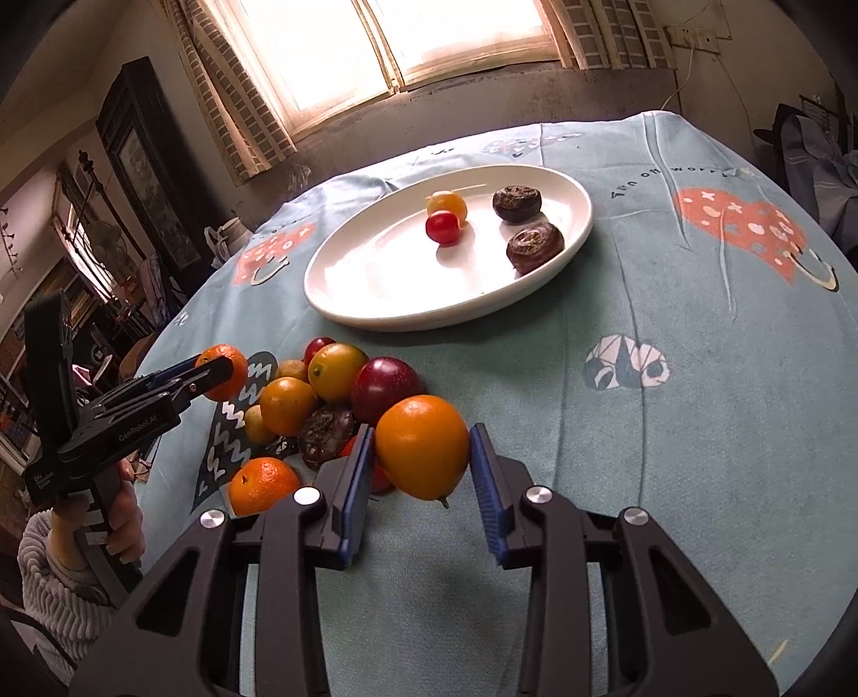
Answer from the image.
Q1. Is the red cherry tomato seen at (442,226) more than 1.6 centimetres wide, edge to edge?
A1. Yes

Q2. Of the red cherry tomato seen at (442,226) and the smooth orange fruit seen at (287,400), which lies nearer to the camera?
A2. The smooth orange fruit

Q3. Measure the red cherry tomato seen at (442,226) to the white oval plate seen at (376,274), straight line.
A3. 7.3 centimetres

